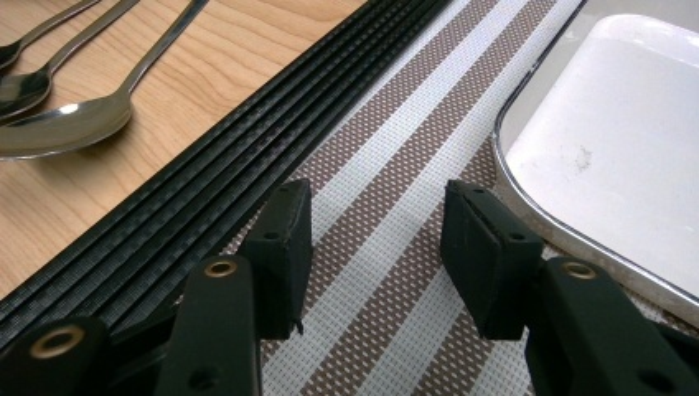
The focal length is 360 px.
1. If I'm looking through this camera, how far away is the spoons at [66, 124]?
5 in
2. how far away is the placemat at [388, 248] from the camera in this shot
4 in
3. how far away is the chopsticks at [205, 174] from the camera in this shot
5 in
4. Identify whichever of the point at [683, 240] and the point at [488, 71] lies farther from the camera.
the point at [488, 71]
